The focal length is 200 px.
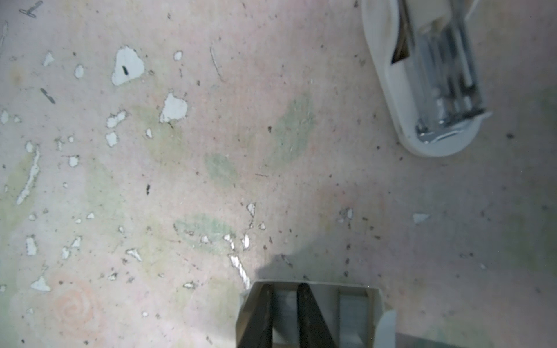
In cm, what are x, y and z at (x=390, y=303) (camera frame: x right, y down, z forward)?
(4.9, 5.2, 9.0)

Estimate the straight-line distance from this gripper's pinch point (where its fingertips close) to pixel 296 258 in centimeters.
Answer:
1.7

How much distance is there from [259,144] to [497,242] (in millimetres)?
110

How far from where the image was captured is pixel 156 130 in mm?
105

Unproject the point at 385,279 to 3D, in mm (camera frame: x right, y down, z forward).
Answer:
(47, 42, 90)

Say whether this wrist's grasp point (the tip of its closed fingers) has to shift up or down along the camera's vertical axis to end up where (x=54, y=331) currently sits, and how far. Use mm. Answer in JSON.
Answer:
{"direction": "down", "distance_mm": 40}

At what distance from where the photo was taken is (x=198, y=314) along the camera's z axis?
0.354ft

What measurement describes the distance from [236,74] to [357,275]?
0.349ft

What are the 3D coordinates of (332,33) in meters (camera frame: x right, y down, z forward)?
(0.022, -0.062, 0.087)

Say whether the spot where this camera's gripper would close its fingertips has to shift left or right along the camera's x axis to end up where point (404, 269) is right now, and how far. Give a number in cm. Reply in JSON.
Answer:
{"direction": "right", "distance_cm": 5.6}

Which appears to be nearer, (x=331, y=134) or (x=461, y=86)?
(x=461, y=86)

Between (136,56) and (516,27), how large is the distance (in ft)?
0.559

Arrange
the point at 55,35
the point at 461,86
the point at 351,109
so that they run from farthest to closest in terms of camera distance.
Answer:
the point at 55,35 → the point at 351,109 → the point at 461,86

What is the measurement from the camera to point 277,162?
0.095 metres

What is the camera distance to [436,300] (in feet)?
0.285

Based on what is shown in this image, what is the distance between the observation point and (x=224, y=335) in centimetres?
10.6

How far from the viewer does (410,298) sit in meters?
0.089

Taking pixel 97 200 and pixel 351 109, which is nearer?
pixel 351 109

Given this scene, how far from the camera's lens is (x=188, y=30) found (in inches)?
3.86

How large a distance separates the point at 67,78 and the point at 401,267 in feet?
0.656

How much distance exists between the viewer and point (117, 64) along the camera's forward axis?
10.6 cm

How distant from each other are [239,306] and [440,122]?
11.8 centimetres

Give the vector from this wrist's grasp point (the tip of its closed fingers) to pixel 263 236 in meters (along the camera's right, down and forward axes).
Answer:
(-0.009, -0.025, 0.004)

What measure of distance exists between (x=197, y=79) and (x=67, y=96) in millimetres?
82

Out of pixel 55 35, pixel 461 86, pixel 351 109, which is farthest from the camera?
pixel 55 35

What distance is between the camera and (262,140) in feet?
0.313

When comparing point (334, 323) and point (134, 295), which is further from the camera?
point (134, 295)
